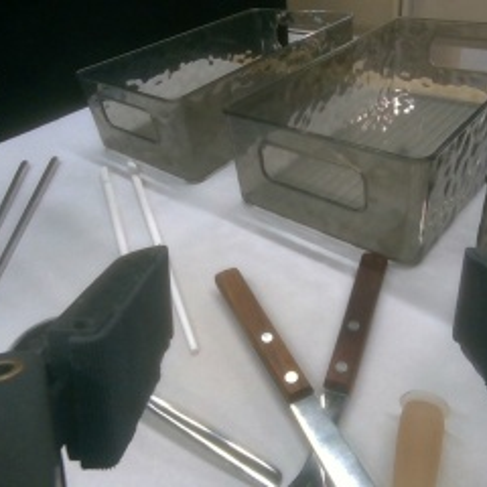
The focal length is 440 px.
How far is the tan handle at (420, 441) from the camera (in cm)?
16.8
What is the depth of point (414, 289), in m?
0.260
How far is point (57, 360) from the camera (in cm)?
6.7
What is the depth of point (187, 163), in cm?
37.3
